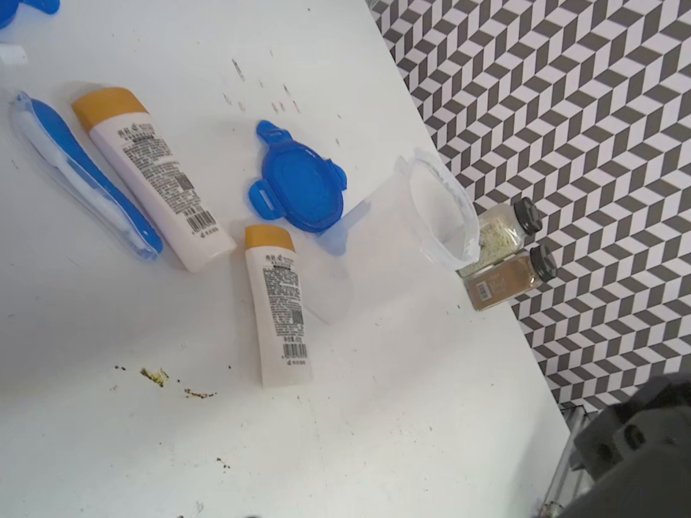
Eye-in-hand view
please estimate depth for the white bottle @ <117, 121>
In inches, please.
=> It's 11.1 in away.
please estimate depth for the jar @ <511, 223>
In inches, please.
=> It's 19.5 in away.
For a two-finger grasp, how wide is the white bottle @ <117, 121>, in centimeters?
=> I'd say 3.5 cm.
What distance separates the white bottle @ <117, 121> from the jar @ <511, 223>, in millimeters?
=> My estimate is 395 mm.
